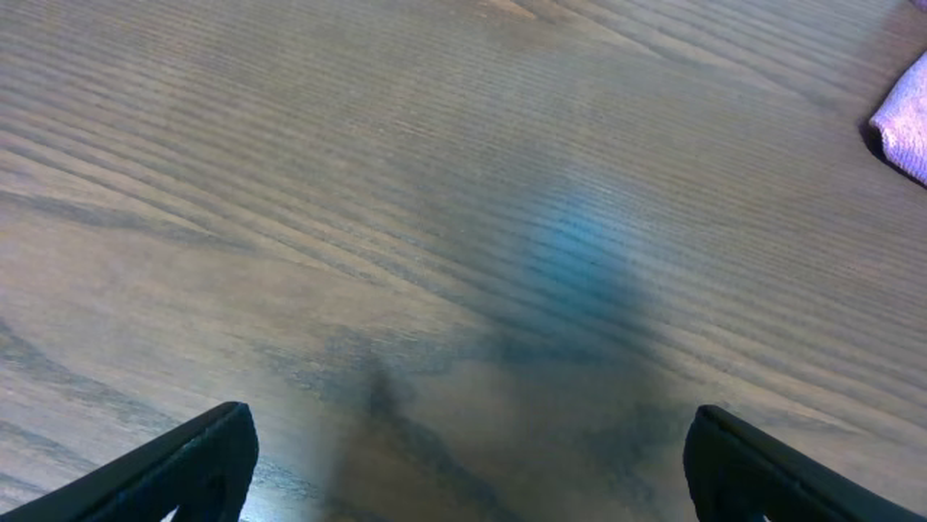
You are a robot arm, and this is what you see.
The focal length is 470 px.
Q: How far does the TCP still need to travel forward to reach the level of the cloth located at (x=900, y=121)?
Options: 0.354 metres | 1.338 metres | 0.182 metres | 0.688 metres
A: 0.182 metres
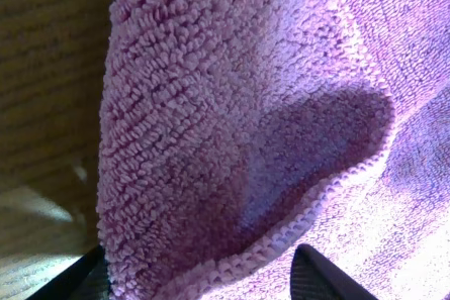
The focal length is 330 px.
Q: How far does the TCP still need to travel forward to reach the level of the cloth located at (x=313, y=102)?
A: 0.017 metres.
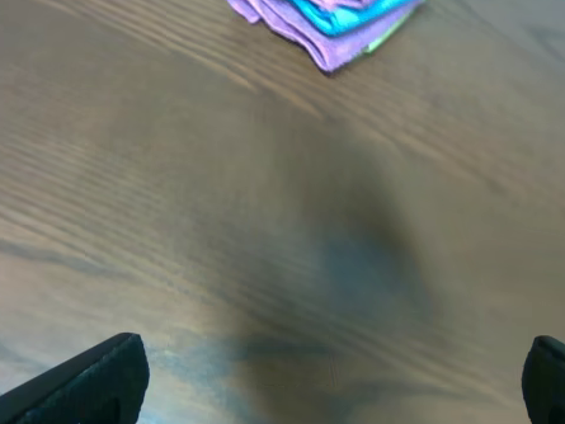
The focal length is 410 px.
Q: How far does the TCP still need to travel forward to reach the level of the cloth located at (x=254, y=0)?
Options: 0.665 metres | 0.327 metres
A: 0.327 metres
